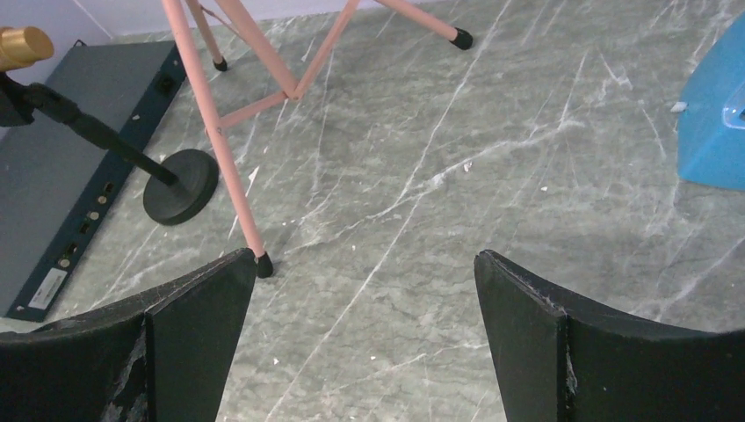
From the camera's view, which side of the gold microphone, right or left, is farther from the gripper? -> left
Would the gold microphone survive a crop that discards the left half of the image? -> no
